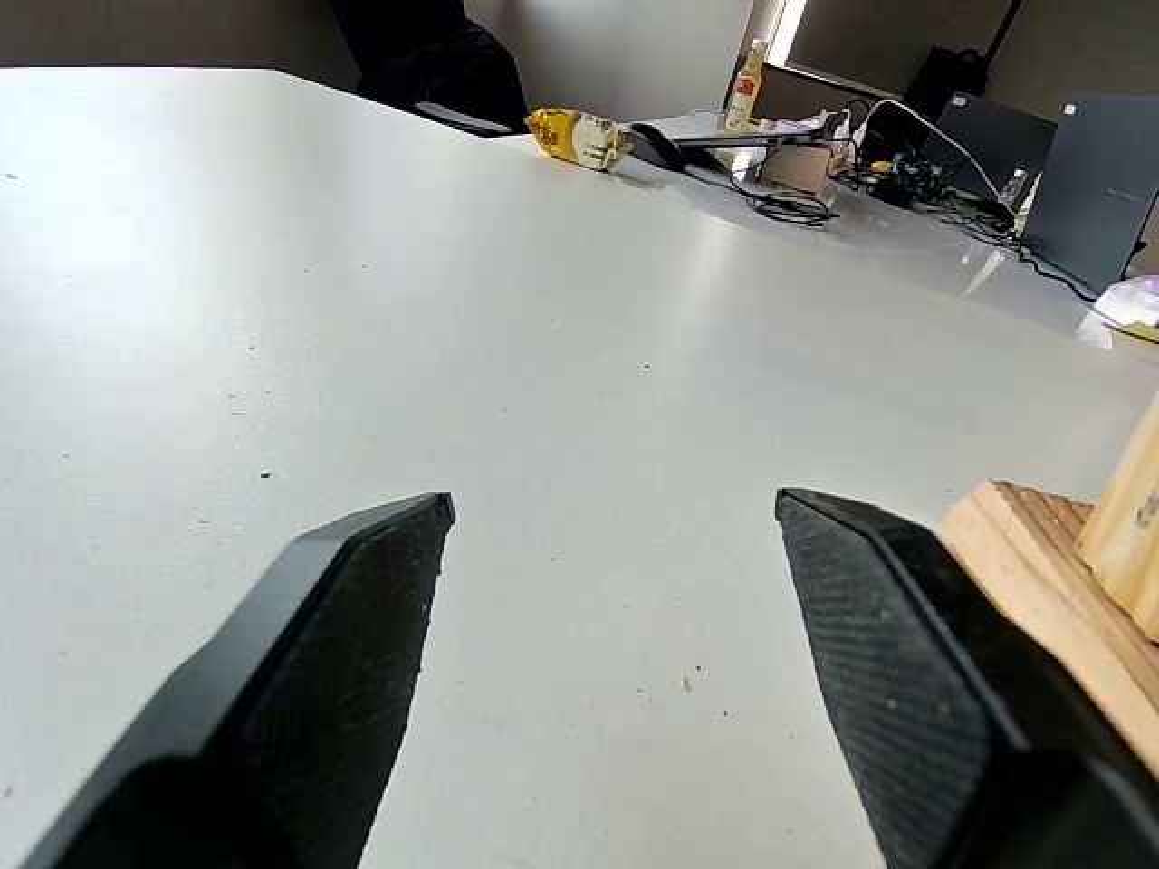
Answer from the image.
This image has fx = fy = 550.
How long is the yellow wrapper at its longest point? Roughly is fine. 0.10 metres
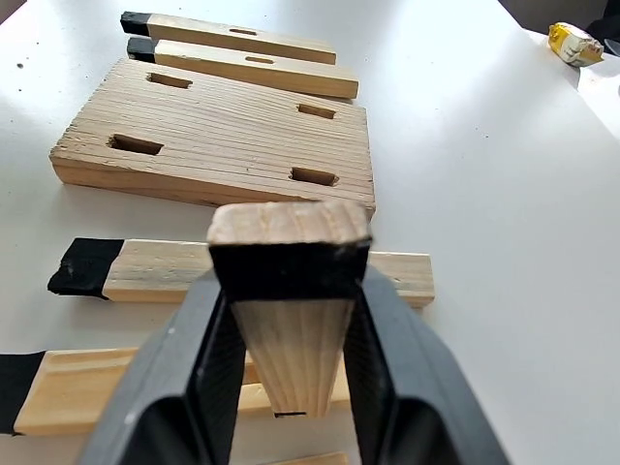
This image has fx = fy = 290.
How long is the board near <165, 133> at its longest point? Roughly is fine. 0.23 metres
